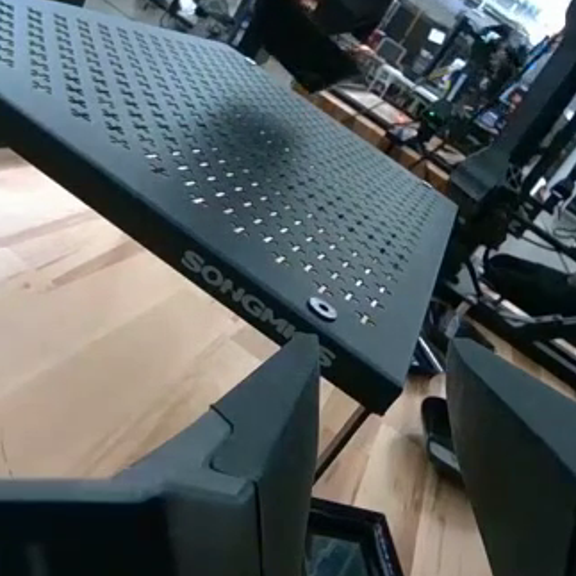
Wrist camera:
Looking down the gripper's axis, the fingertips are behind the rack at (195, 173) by 9.8 centimeters.
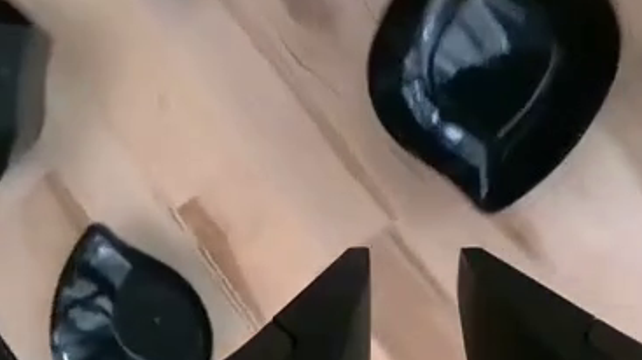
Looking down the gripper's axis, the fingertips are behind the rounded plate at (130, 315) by 12.2 centimeters.
